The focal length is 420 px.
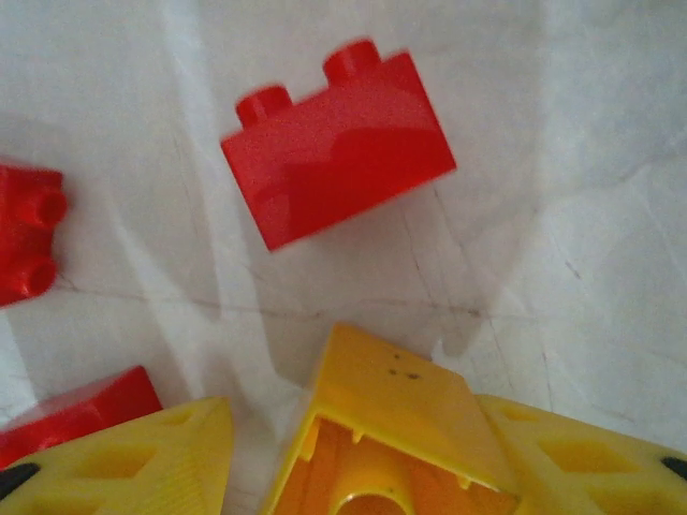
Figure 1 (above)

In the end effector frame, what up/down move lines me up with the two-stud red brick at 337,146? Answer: Up 2 in
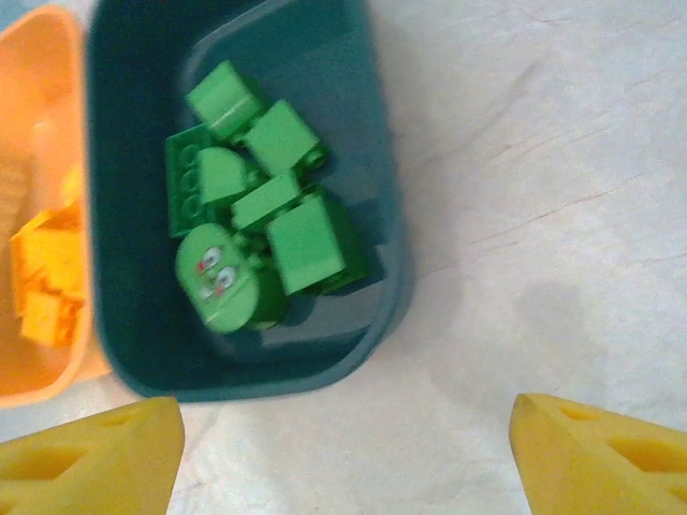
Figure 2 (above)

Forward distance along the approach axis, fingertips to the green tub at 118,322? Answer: Roughly 4 in
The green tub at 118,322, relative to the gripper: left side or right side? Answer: Left
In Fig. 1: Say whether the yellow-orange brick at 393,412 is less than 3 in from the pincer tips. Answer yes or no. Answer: Yes
